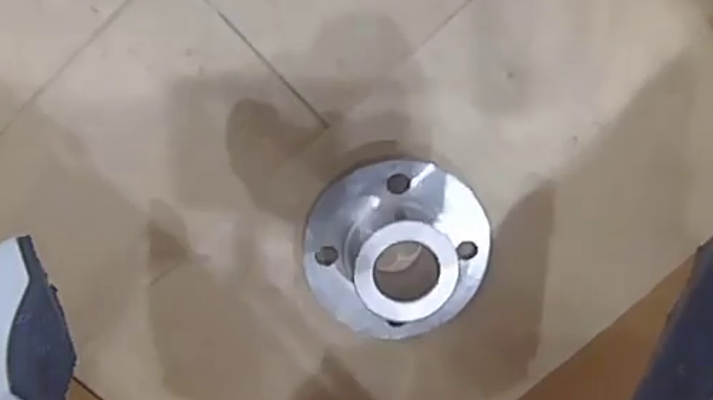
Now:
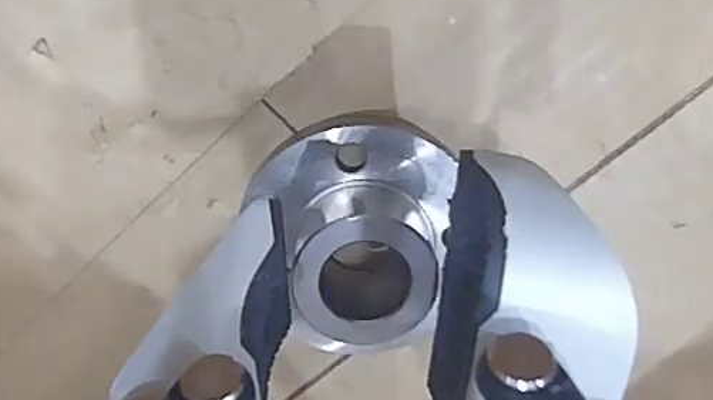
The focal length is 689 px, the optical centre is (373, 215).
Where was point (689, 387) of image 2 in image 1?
[543, 232]
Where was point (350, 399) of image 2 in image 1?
[250, 241]
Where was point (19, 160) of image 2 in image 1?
out of view
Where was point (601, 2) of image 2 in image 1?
out of view
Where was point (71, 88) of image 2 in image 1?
out of view
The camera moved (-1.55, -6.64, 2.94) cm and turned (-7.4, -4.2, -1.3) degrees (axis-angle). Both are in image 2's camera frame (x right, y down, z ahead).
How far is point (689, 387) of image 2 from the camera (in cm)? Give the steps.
In image 1: (543, 232)
Lens distortion: too large to triangulate
Depth by eye ~ 17.9 cm
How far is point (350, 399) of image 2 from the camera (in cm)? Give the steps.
In image 1: (250, 241)
Lens distortion: small
With the camera's turn undone = (250, 241) rotated by (7.4, 4.2, 1.3) degrees = (302, 150)
Disparity in y = 150 - 399 = -249 px
Pixels from centre = 150 - 215 = -65 px
Depth = (focal length * move down - pixels from centre * move ahead) / disparity = (689 * (-6.64) - (-65) * 2.94) / (-249) = (-4574.96 - (-191.1)) / (-249) = -4383.86 / (-249) = 17.6 cm
